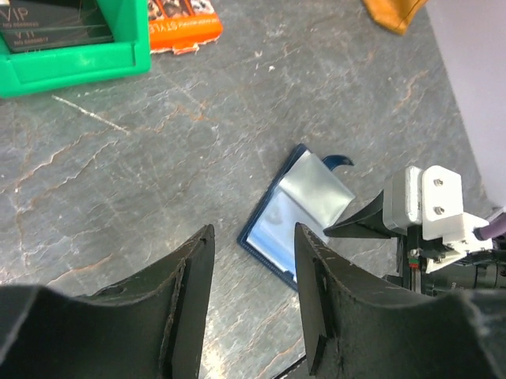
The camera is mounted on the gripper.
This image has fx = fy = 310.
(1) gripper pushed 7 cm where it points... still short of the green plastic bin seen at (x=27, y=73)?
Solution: Yes.
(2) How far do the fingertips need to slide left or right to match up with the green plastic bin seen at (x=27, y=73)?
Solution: Left 169 mm.
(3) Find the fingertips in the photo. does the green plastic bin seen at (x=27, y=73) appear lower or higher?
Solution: Higher.
